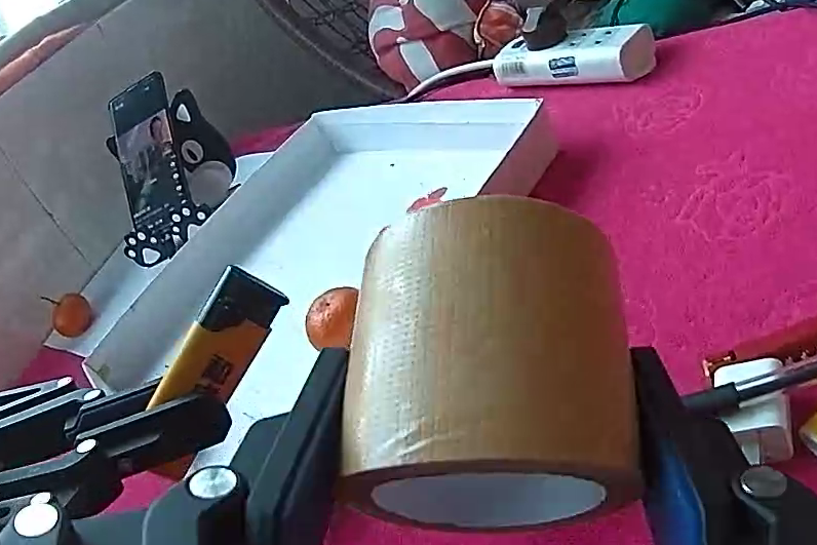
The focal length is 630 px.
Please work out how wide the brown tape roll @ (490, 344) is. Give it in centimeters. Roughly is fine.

Approx. 5 cm.

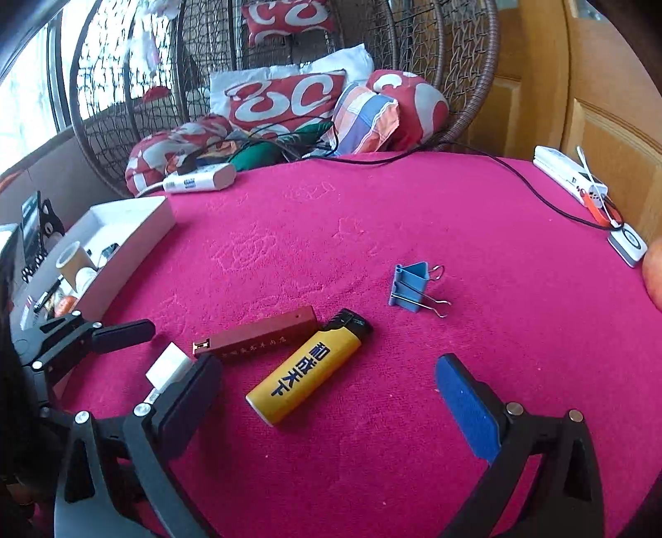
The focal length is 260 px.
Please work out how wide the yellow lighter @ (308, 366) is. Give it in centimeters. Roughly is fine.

Approx. 2 cm.

